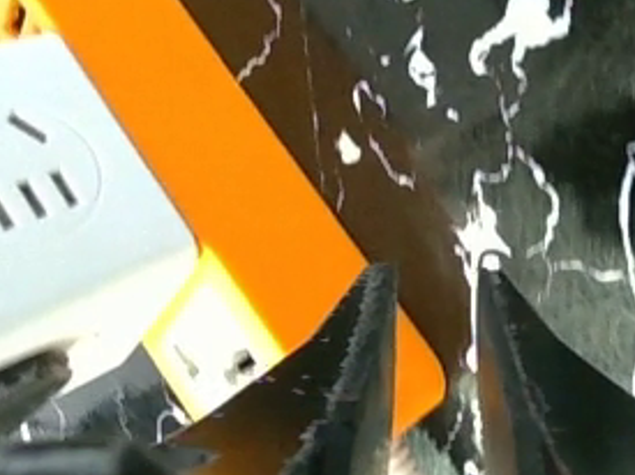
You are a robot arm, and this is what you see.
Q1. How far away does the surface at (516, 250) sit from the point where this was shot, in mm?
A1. Somewhere near 166 millimeters.

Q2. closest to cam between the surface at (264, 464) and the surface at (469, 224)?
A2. the surface at (264, 464)

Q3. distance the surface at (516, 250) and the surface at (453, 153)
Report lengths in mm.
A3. 22 millimeters

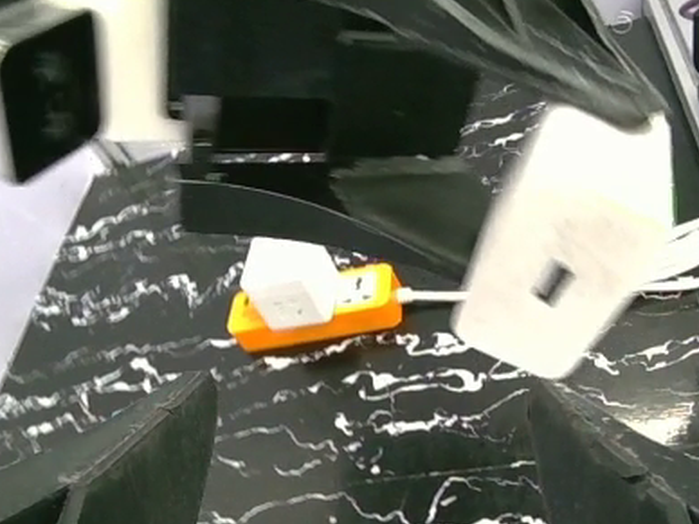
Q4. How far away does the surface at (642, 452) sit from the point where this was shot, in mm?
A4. Somewhere near 100 millimeters.

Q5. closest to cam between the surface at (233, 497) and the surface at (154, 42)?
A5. the surface at (154, 42)

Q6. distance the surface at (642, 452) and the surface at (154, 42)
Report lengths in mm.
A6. 175 millimeters

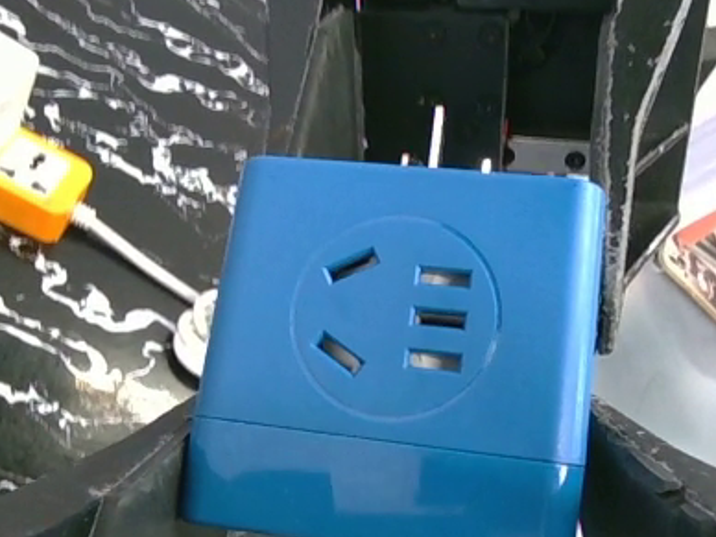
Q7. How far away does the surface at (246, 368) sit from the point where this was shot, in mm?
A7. Somewhere near 112 millimeters.

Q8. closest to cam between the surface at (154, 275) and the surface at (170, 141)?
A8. the surface at (154, 275)

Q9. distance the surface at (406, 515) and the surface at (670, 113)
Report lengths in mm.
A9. 127 millimeters

